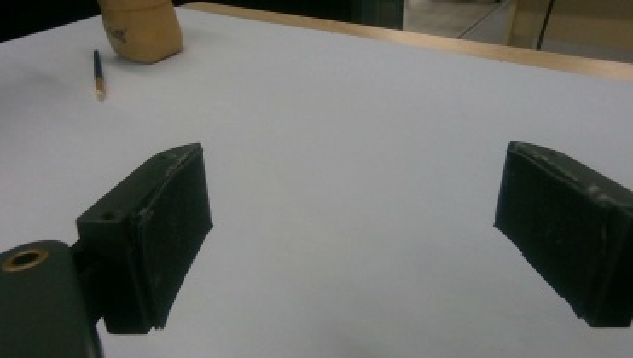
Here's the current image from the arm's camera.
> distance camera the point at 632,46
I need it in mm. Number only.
1188
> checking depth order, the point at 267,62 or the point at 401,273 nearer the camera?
point at 401,273
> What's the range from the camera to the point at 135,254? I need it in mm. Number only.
70
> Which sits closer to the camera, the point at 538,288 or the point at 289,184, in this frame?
point at 538,288
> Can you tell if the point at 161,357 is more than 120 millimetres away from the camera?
Yes
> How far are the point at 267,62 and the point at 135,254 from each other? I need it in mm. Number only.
358
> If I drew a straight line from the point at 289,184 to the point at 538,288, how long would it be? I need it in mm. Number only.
145
